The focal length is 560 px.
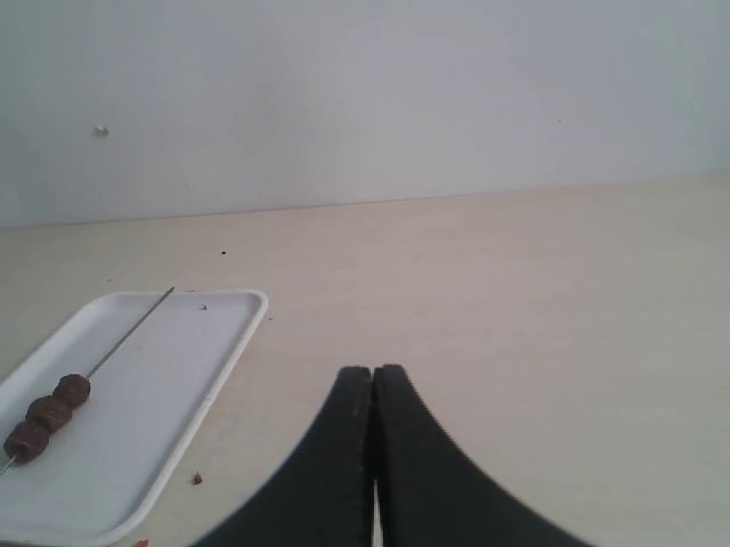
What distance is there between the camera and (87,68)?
0.639 meters

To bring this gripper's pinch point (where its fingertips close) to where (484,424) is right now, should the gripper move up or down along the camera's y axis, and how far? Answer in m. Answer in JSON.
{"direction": "down", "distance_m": 0.078}

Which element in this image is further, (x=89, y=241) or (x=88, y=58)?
(x=89, y=241)

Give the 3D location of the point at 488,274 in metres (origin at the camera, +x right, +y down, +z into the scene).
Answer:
(0.116, 0.021, 0.519)

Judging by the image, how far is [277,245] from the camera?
61.5 centimetres

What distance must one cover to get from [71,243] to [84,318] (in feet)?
0.639

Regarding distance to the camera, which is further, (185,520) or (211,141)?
(211,141)

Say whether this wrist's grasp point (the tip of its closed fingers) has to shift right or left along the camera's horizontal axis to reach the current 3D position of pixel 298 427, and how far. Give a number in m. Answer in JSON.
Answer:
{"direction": "left", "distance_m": 0.046}

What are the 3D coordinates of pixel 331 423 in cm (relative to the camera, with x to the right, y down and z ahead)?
(-0.5, 2.8, 9.2)

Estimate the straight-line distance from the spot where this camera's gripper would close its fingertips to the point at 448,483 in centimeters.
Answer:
4.7

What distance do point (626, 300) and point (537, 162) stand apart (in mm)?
235

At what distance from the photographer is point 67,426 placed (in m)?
0.405

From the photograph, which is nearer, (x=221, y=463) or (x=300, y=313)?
(x=221, y=463)

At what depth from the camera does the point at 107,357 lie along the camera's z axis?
470 mm

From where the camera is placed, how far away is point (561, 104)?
0.609 m

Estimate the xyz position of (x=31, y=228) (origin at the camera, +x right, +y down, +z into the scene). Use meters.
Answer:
(-0.430, -0.030, 0.735)

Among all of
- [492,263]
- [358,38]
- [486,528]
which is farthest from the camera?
[358,38]

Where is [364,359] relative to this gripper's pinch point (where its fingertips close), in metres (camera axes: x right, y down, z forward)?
(-0.001, 0.050, 0.315)

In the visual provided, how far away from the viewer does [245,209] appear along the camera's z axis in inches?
28.32

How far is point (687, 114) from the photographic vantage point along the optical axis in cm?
60.3

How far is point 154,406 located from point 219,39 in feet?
1.284

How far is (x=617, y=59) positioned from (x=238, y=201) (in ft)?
1.501

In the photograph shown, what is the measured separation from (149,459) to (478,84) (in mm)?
473

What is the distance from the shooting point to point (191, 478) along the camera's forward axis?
1.169 ft

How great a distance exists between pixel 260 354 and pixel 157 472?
0.392ft

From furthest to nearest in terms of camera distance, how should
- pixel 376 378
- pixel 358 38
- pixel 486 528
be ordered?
pixel 358 38, pixel 376 378, pixel 486 528

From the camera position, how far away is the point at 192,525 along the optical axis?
32.7cm
